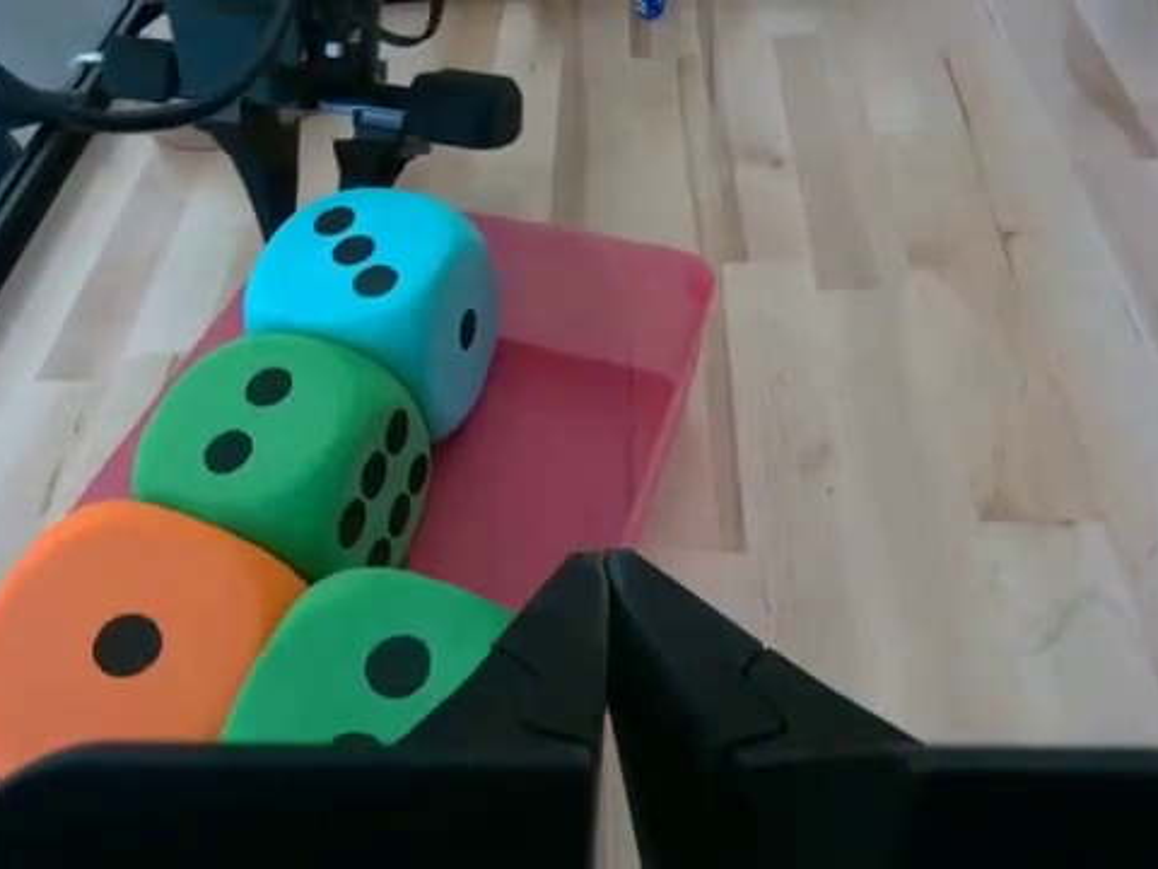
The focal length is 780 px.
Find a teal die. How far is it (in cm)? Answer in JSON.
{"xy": [372, 278], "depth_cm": 29.0}
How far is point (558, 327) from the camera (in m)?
0.370
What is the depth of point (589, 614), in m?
0.083
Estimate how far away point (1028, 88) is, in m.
0.428
